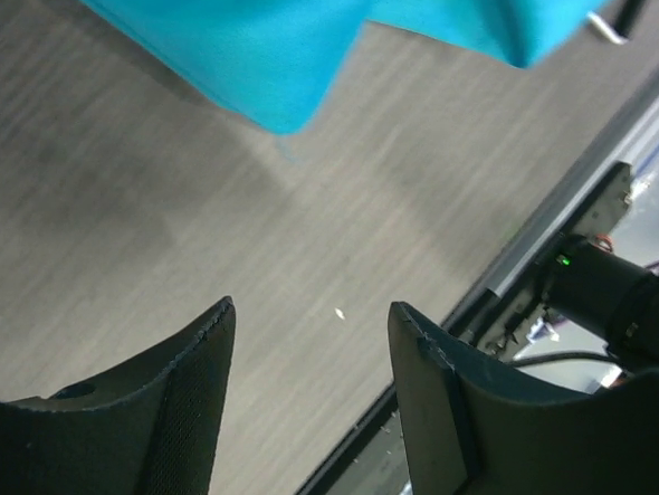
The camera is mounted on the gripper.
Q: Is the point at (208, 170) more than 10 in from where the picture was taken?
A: Nope
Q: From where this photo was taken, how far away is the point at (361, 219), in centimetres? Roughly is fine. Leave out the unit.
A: 22
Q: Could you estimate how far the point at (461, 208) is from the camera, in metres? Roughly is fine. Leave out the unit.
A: 0.26
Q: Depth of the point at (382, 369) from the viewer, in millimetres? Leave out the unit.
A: 295
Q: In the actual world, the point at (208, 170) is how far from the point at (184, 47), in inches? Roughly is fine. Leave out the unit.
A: 2
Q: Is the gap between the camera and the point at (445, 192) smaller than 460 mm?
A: Yep
